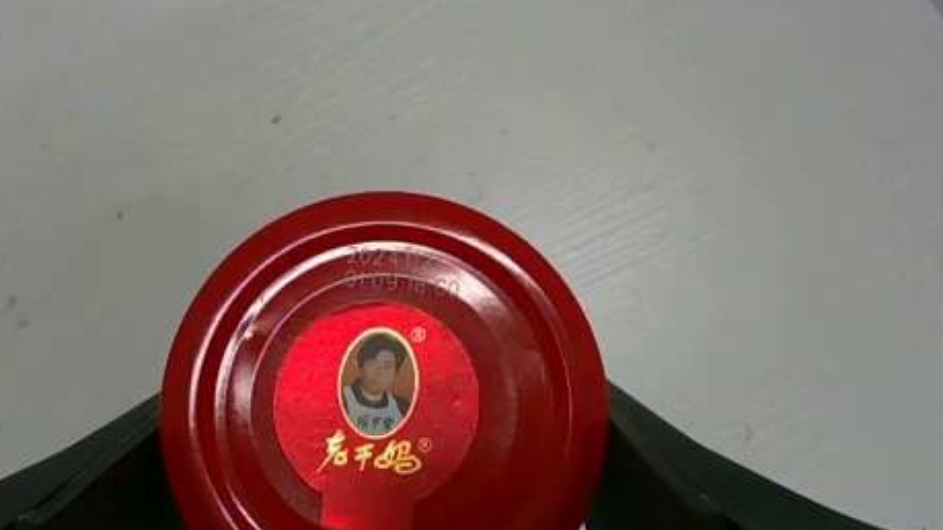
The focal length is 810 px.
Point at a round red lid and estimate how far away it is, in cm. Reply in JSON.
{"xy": [387, 399], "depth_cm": 11.6}
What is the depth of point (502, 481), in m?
0.114
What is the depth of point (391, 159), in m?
0.275
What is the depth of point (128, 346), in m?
0.260
